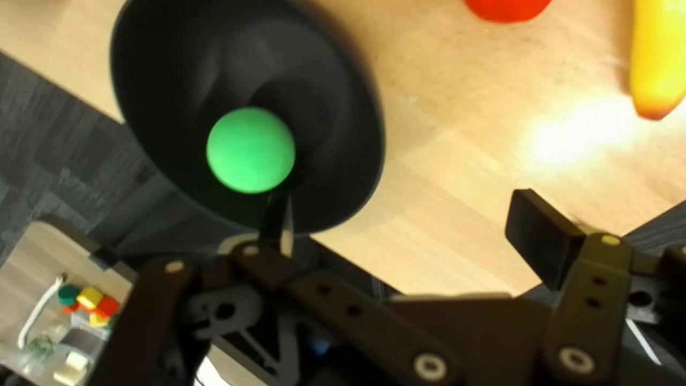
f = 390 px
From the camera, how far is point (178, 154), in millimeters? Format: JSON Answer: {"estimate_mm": 300}
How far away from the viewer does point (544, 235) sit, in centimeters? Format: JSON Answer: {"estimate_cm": 13.9}
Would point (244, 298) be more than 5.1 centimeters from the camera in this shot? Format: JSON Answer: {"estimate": true}
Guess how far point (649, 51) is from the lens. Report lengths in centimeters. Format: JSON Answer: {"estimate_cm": 18.5}
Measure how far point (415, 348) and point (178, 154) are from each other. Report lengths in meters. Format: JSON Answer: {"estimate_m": 0.273}
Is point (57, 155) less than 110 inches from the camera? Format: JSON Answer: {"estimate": true}
